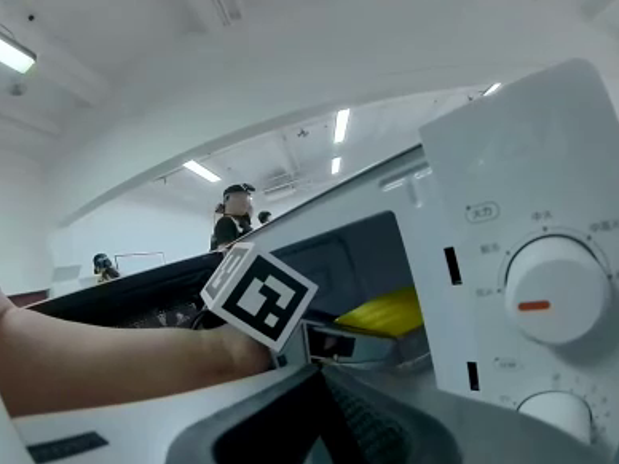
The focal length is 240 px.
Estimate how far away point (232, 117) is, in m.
1.829
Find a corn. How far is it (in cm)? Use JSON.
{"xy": [388, 313], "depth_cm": 25.6}
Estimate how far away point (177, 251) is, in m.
4.198
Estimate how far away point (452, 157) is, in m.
0.097
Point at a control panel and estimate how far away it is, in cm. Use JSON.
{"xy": [535, 292], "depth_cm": 6.9}
